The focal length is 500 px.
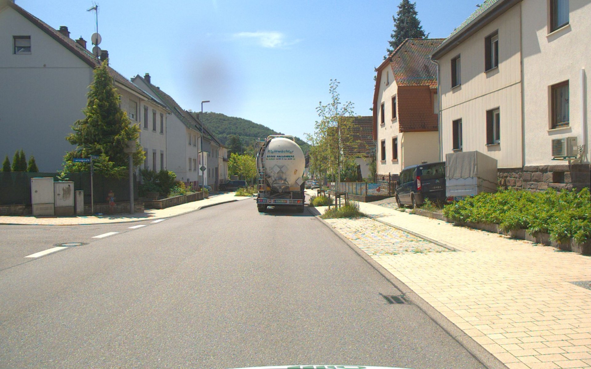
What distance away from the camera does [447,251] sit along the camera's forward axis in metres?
10.2

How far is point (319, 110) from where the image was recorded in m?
22.3

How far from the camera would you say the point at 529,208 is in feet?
40.3

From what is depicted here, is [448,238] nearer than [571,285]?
No

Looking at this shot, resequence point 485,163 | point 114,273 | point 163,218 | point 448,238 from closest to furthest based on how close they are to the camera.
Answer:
point 114,273, point 448,238, point 485,163, point 163,218

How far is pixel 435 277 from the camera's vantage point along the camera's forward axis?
776 centimetres

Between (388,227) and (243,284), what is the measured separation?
366 inches

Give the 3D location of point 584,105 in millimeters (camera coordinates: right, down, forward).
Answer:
(7904, -2035, 13852)

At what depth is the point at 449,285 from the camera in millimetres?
7185

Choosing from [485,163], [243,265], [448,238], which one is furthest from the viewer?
[485,163]

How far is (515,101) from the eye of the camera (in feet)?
58.0

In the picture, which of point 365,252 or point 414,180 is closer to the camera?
point 365,252

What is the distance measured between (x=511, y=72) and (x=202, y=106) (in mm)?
29925

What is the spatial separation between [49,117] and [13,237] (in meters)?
16.1

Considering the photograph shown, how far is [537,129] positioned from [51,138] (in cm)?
2375

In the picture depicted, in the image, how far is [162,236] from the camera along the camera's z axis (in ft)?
46.0

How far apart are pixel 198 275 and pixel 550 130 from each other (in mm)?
12576

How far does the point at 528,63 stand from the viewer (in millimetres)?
16842

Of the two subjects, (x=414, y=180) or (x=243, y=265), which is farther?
(x=414, y=180)

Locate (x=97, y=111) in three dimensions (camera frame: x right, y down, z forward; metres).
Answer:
(-9.39, -3.10, 23.00)

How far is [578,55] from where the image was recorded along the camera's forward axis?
14.1 meters

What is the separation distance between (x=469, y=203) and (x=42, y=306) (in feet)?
40.7

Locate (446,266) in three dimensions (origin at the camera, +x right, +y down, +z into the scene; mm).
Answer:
(2544, 1408, 8647)
